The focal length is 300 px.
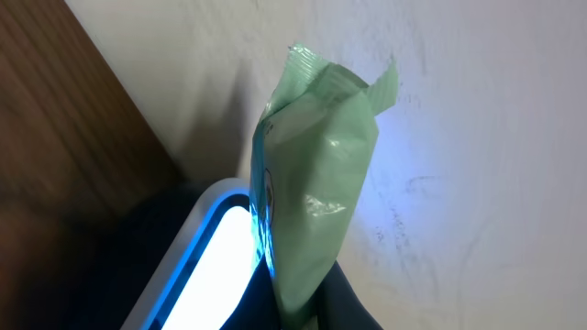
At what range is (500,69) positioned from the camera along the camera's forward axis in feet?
0.471

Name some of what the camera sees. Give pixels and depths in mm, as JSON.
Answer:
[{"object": "scanner", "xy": [215, 266], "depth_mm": 141}, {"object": "pale green packet", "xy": [315, 183], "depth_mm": 68}]

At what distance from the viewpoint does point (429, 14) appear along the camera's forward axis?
0.459 ft

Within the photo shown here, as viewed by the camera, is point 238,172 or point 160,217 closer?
point 160,217

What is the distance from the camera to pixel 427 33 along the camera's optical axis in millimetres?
144

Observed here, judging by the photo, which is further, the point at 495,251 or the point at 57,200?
the point at 495,251

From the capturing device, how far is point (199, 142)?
22.0cm

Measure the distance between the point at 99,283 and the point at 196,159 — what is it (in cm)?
11.1

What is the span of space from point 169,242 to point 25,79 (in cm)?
12.1

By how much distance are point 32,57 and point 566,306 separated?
1.231 feet

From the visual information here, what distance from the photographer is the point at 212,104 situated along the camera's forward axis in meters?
0.200

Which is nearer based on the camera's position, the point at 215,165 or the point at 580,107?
the point at 580,107

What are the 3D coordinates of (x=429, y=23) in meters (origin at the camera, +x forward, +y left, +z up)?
(0.142, -0.067, 0.067)

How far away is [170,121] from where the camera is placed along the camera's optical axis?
0.217 metres

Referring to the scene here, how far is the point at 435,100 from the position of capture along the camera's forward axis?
0.160 m

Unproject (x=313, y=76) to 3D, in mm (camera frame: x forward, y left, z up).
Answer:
(87, -7, 26)

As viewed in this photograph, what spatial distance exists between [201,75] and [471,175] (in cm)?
17.8

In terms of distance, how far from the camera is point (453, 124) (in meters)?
0.163
